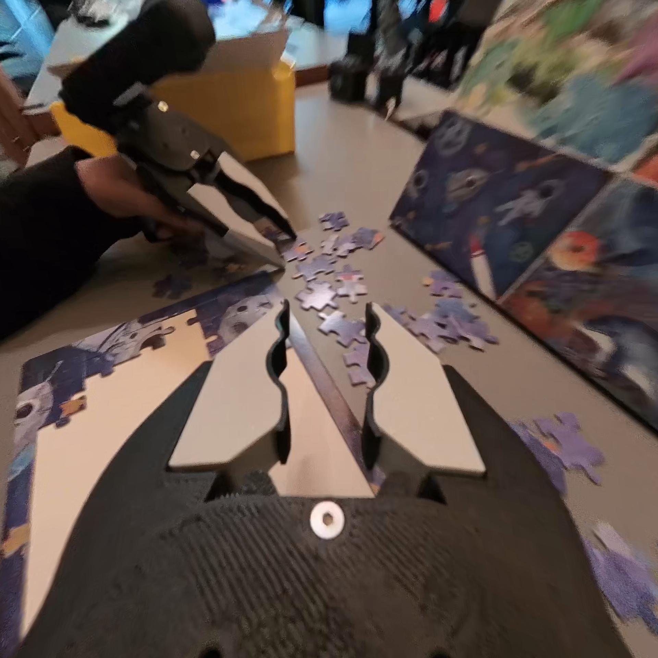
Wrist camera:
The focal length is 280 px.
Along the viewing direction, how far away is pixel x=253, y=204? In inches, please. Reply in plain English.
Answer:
Looking through the camera, pixel x=253, y=204 is about 11.0 in away.
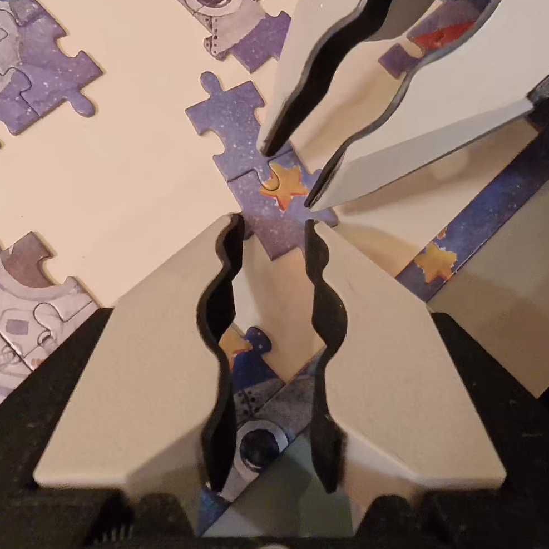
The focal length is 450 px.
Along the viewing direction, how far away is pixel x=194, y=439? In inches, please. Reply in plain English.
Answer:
Looking through the camera, pixel x=194, y=439 is about 2.7 in away.
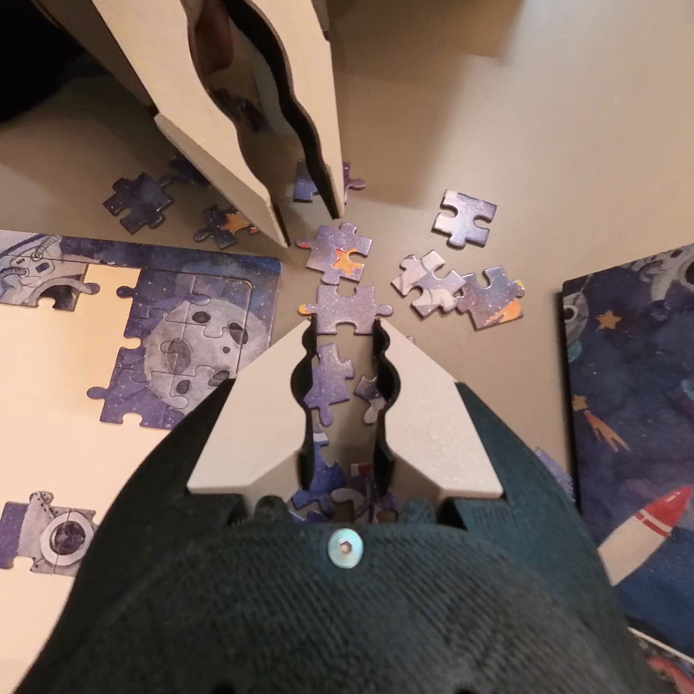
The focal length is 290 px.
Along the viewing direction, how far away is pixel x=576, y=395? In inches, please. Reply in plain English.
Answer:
Looking through the camera, pixel x=576, y=395 is about 5.6 in away.
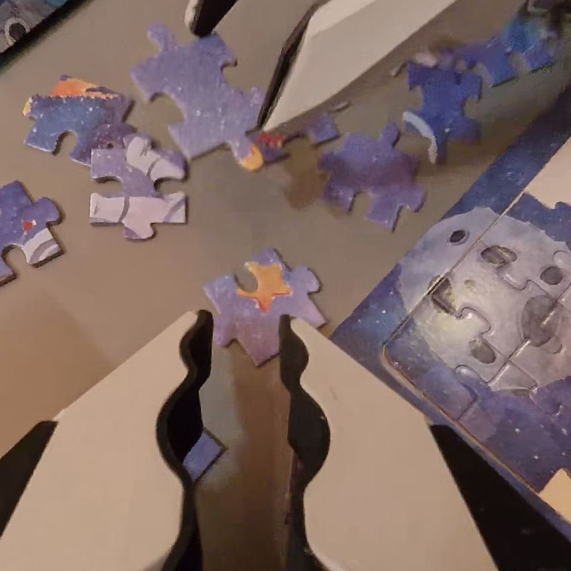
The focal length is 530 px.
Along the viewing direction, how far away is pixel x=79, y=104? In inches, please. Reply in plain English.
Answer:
Looking through the camera, pixel x=79, y=104 is about 7.7 in away.
